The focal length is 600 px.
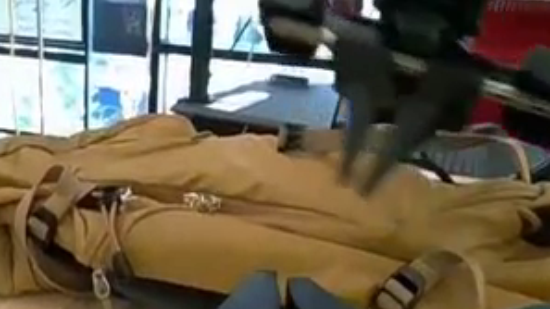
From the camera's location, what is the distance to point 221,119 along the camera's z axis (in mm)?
1244

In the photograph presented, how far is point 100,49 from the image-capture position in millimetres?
3191

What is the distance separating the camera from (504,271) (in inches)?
13.24

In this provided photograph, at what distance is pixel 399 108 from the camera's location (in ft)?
1.13

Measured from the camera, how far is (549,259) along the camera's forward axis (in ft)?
1.12

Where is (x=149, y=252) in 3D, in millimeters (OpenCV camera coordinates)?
(-81, 63, 374)

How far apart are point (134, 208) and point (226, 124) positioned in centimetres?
85.5

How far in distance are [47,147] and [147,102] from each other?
2747 millimetres

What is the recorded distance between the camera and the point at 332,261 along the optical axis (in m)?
0.35

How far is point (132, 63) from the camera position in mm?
3188

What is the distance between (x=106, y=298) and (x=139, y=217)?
3.22 inches

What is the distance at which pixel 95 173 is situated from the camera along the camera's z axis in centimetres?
42.2

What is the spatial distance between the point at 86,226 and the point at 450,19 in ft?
0.84

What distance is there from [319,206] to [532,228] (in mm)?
121

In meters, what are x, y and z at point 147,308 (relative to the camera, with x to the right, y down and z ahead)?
(-0.096, 0.115, 0.436)

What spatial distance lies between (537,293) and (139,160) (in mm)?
271

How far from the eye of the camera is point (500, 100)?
1.122 ft

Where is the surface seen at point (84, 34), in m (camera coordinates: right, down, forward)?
(-1.020, -0.639, 3.180)
